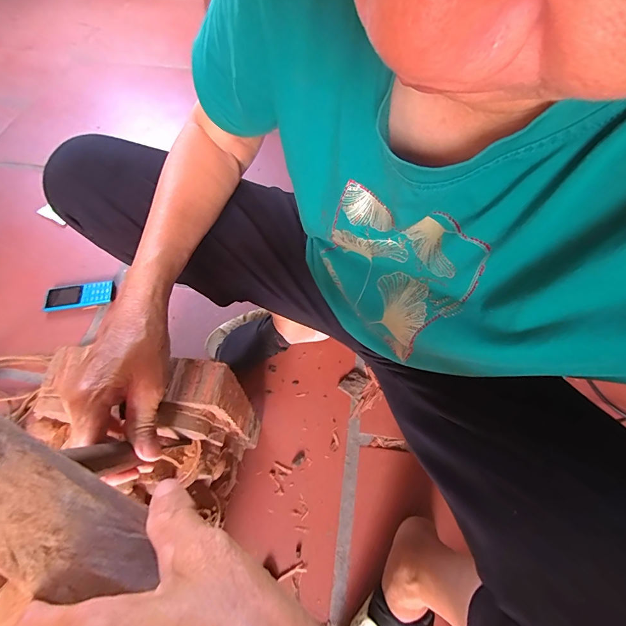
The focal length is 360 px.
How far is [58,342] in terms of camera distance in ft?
2.218

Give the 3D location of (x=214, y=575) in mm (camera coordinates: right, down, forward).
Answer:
(-37, 98, 136)

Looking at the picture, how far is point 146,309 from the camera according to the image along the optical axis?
0.949ft

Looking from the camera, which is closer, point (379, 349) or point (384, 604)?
point (379, 349)

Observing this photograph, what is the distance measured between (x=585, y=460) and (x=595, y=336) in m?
0.133

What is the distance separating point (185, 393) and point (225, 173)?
0.738 ft

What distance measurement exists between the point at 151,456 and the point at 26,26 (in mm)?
1809

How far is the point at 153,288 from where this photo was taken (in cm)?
29.8

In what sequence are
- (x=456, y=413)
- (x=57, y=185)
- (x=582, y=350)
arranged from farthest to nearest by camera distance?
(x=57, y=185) > (x=456, y=413) > (x=582, y=350)

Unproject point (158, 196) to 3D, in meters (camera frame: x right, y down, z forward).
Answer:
(-0.153, -0.116, 0.352)

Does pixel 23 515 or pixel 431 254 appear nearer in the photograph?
pixel 23 515

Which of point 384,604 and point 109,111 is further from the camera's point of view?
point 109,111

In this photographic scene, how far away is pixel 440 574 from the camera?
0.344m

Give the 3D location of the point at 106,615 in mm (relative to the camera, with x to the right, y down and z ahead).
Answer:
(-74, 108, 131)

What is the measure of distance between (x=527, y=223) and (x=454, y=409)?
0.679ft

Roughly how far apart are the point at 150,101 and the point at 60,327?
80.1cm

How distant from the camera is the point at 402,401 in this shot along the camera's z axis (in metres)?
0.370

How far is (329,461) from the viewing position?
1.884 ft

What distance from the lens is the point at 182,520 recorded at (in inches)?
6.54

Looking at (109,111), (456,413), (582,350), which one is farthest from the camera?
(109,111)

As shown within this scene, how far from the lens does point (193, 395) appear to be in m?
0.335

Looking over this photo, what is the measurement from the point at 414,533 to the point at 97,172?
1.888ft

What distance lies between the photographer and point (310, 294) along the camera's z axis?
17.96 inches
